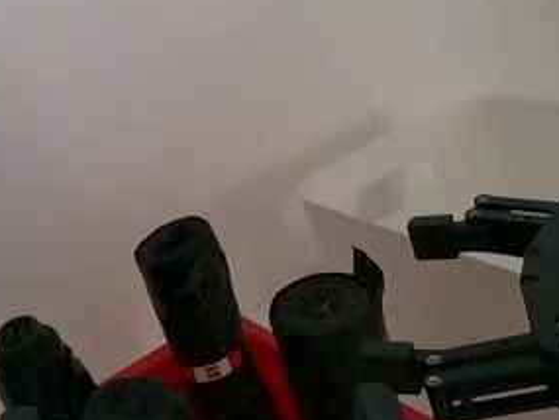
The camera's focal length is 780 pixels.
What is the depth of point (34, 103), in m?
0.511
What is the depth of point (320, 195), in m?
0.548
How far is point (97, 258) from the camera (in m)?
0.554
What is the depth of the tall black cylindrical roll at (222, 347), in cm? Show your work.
Real span ≈ 3.8 cm
Endpoints: (180, 364), (246, 338)
Span in the image = √((246 − 180)² + (364 − 338)²) = 71 px
Depth = focal length × real span ÷ span in the image = 780 × 3.8 ÷ 71 = 41.7 cm
